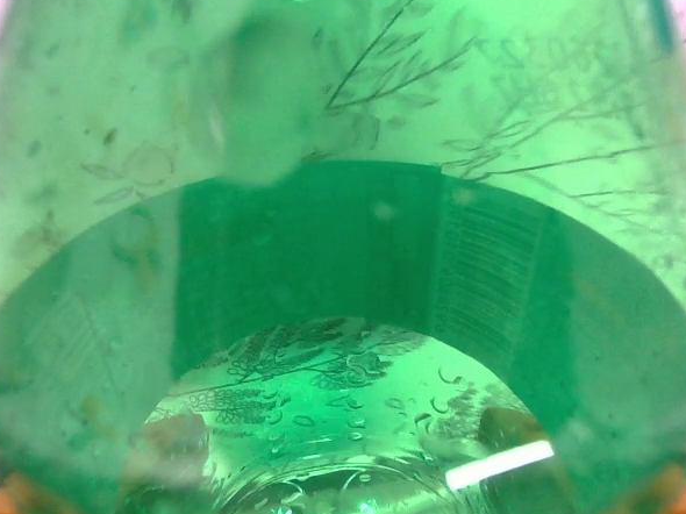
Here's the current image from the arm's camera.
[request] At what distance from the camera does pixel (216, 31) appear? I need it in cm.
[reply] 7.5 cm
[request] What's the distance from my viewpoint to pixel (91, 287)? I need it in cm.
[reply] 8.2 cm
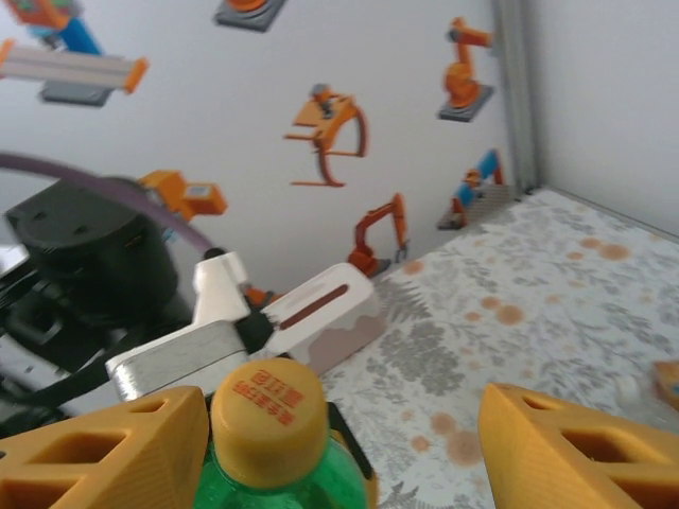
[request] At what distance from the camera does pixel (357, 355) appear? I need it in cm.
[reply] 67.8 cm
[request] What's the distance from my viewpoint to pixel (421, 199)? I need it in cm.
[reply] 86.2 cm
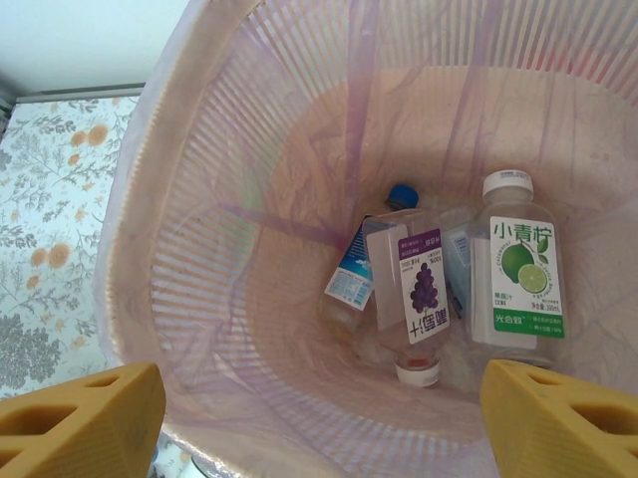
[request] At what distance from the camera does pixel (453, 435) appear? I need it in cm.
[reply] 19.9 cm
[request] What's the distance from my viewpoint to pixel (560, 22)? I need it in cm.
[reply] 20.3 cm
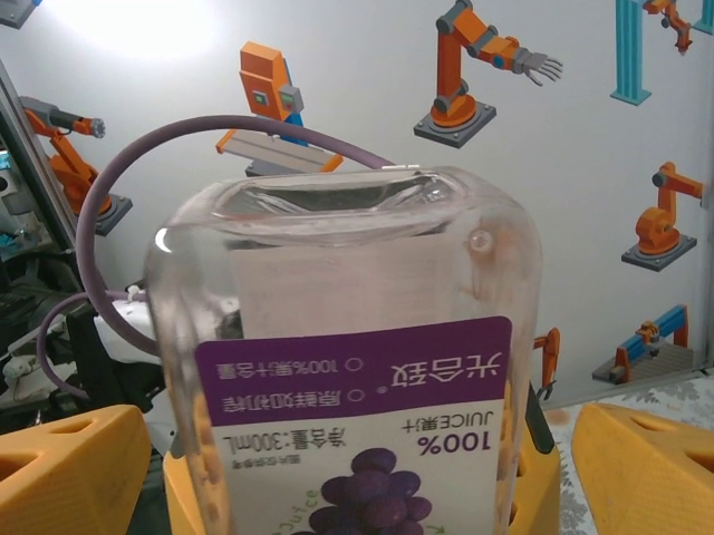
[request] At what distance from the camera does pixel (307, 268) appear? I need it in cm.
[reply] 6.4 cm
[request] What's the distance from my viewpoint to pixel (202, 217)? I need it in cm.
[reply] 6.7 cm
